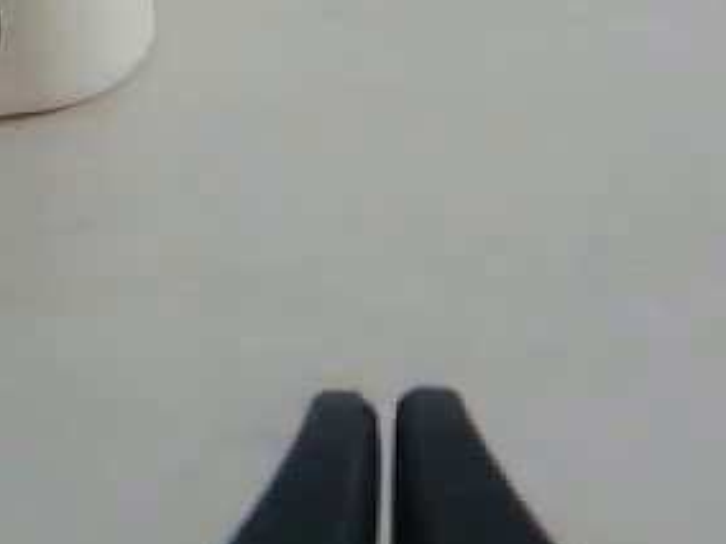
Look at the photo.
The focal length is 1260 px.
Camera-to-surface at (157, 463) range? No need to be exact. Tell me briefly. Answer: Roughly 0.35 meters.
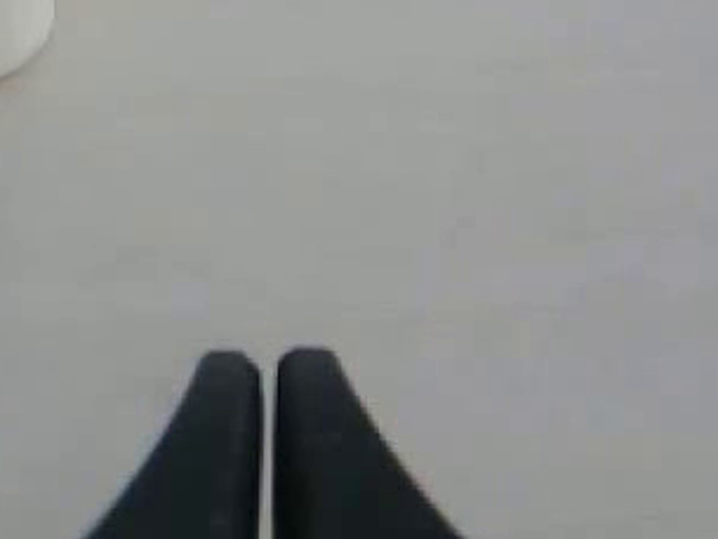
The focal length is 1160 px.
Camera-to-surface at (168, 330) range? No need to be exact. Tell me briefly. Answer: Roughly 0.37 meters.
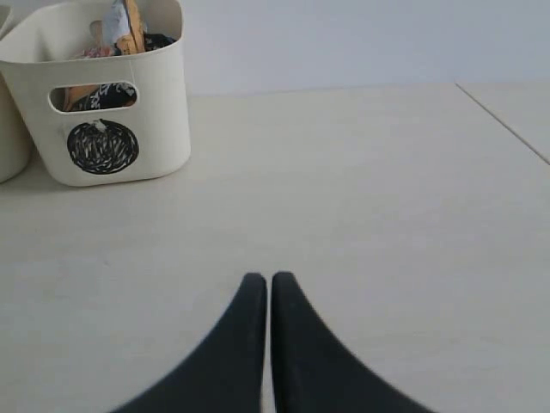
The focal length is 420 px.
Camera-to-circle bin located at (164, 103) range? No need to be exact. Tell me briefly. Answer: Roughly 0.43 meters.
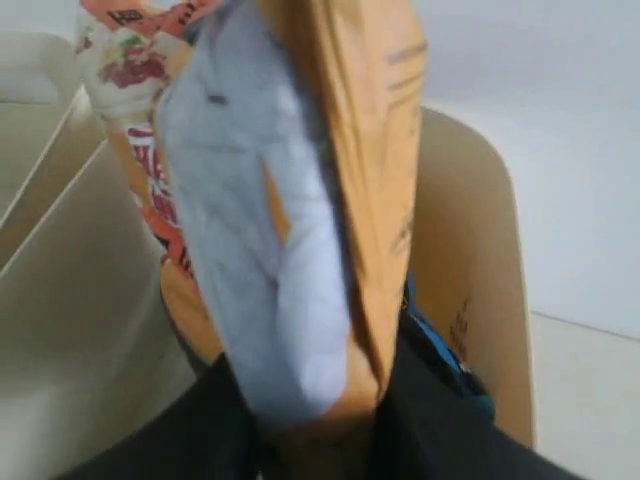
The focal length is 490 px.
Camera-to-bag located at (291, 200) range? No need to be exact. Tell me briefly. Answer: Roughly 0.06 meters.
